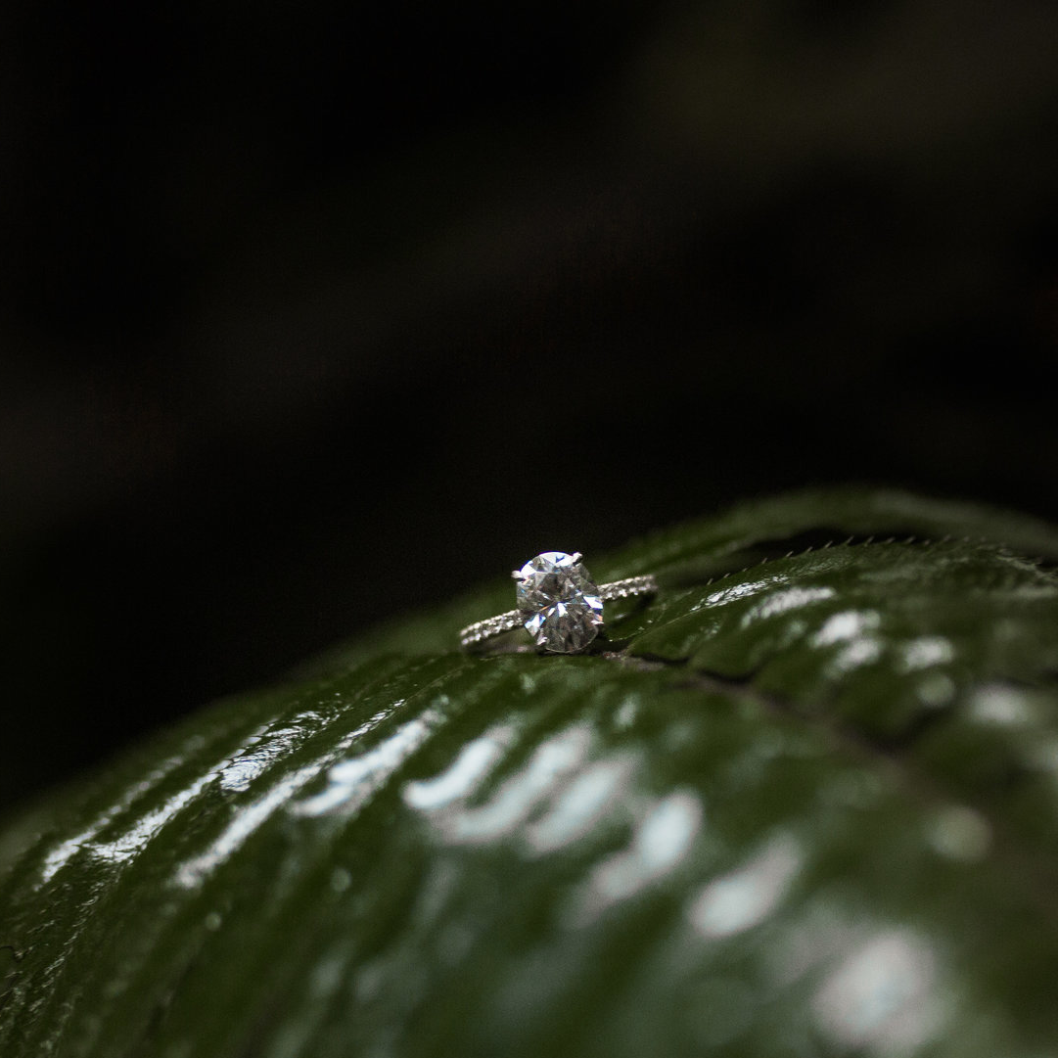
The estimated length of the ring shank at (515, 621) is 2 centimetres.
